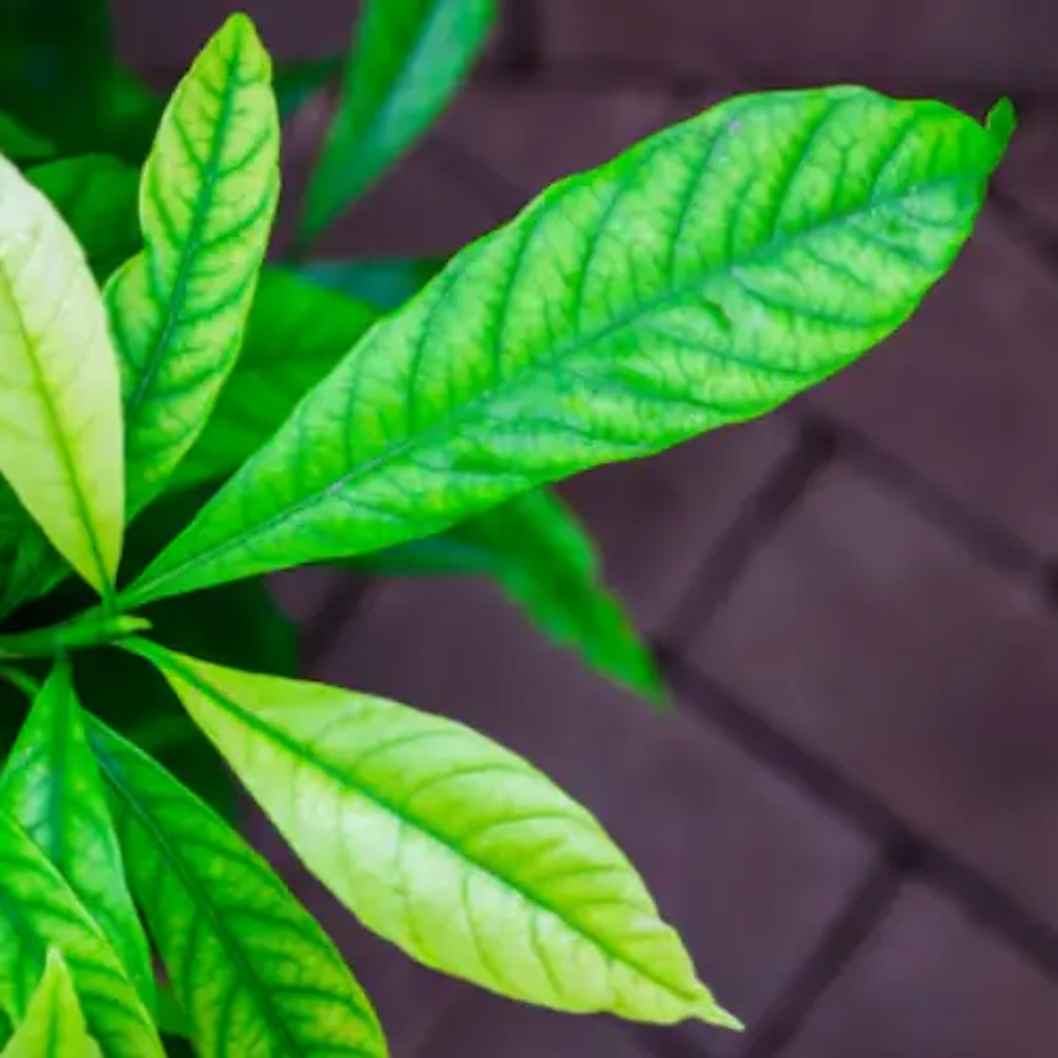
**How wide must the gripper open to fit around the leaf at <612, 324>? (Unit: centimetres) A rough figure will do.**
5

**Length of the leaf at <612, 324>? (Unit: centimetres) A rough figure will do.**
17

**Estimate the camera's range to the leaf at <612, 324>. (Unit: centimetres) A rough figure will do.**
43

